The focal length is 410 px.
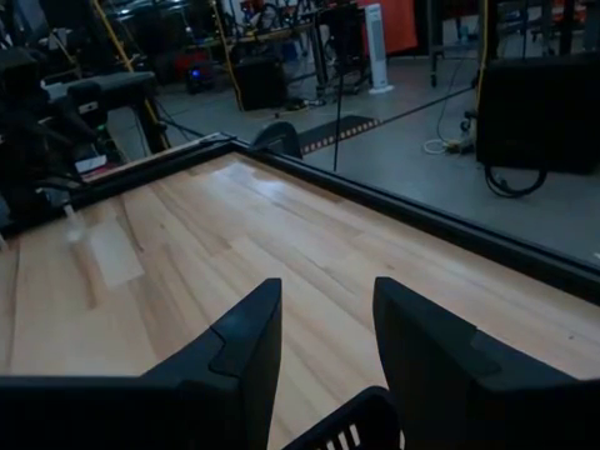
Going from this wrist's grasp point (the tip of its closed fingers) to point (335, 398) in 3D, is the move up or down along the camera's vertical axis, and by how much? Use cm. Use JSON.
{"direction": "down", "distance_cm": 9.2}

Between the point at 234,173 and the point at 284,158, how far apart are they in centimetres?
9.1

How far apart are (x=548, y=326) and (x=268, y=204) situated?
354mm

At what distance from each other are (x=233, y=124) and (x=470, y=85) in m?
2.42

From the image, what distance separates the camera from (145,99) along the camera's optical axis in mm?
1119

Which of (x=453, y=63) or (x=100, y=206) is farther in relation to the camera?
(x=453, y=63)

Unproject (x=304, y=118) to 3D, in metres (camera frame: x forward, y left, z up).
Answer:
(4.107, -0.042, 1.081)

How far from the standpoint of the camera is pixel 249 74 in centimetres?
459.0

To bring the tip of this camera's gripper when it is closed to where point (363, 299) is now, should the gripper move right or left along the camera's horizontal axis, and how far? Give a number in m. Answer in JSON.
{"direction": "right", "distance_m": 0.045}

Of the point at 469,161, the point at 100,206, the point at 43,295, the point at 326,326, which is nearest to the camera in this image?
the point at 326,326

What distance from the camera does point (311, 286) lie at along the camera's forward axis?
36.9 centimetres

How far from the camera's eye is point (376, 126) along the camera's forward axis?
3.48m

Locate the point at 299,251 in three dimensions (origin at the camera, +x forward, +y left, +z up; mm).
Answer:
(426, 1, -28)

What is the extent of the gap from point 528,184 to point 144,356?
2.25 meters

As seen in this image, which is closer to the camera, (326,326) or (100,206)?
(326,326)

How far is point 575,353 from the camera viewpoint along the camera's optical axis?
259 mm

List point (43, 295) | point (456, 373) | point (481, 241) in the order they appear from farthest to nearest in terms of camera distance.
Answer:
point (43, 295)
point (481, 241)
point (456, 373)

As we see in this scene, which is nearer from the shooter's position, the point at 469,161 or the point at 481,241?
the point at 481,241

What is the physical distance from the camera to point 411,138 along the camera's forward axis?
3.09m

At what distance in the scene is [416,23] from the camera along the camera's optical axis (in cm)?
512.4

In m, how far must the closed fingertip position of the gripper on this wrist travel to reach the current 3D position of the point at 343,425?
0.11

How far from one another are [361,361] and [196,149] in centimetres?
61.7

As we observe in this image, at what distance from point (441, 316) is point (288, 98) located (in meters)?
4.87

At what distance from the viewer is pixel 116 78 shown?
109.7 centimetres

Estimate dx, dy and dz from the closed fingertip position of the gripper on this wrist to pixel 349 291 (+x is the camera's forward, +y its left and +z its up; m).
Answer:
(0.243, -0.035, -0.039)

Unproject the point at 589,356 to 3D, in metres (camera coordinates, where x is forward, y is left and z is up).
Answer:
(0.255, -0.181, -0.082)

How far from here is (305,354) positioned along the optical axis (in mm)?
298
